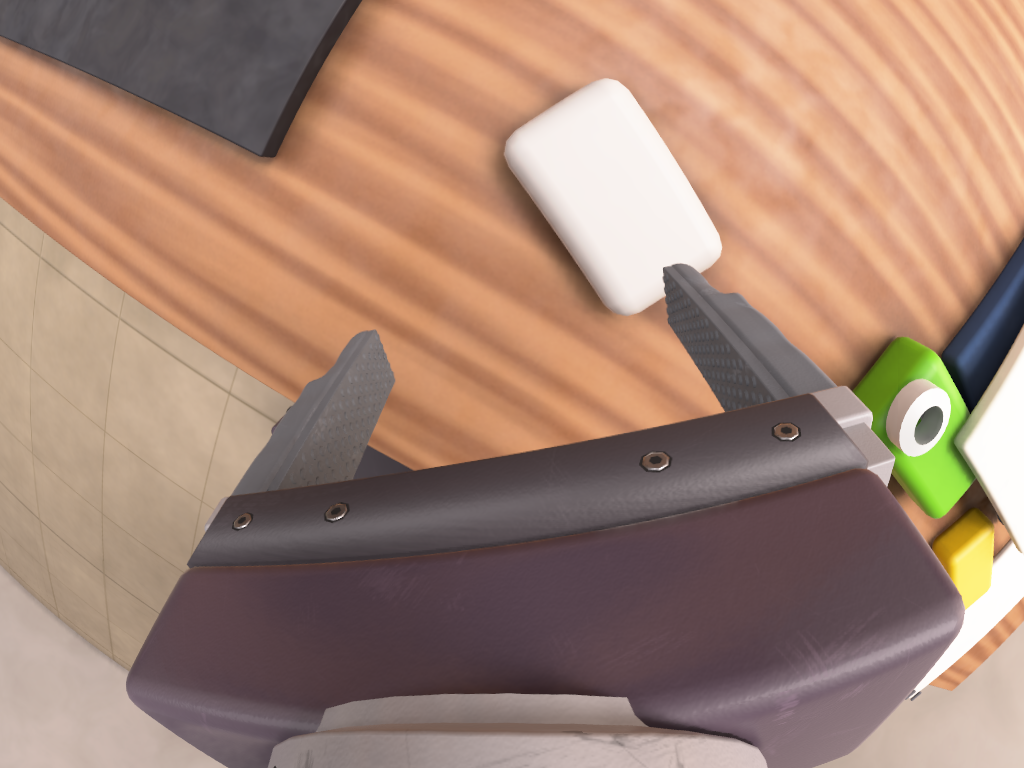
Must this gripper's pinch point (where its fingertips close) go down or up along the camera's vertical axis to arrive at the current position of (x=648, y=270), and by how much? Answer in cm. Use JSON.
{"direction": "up", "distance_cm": 4.7}

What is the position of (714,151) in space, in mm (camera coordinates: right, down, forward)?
(136, -156, 285)

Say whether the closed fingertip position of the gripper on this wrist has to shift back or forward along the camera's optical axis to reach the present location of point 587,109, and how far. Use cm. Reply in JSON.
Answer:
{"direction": "forward", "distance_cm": 6.6}

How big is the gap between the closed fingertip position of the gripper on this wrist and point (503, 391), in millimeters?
174

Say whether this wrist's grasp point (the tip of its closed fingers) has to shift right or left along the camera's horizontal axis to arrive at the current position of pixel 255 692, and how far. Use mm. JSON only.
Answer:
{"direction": "left", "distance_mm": 35}

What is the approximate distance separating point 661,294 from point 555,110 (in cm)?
13.0

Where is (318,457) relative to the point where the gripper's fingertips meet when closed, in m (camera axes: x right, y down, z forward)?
(-0.057, 0.042, -0.058)

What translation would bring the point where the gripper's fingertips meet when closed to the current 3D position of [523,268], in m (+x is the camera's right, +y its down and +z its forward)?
(0.004, -0.055, 0.137)

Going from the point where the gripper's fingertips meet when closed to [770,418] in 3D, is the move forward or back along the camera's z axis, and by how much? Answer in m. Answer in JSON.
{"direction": "back", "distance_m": 0.116}

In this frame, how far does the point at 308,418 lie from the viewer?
131 millimetres

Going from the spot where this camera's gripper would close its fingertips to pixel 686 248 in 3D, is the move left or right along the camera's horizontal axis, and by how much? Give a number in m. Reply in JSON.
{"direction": "right", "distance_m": 0.102}

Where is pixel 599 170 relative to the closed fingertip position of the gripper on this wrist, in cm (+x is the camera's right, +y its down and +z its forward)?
(4.7, -10.2, 8.0)

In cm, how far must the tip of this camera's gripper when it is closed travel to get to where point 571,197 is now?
12.6

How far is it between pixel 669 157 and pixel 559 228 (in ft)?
0.27

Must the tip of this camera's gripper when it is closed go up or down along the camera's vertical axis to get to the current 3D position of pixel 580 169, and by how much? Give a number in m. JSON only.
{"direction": "up", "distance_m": 0.102}

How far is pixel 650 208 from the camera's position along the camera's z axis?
271mm

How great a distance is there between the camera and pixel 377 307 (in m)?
0.34

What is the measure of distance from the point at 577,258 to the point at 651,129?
0.09 m

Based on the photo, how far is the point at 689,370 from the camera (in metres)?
0.34

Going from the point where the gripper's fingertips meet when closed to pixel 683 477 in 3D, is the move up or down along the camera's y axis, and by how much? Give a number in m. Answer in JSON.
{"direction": "down", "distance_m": 0.035}
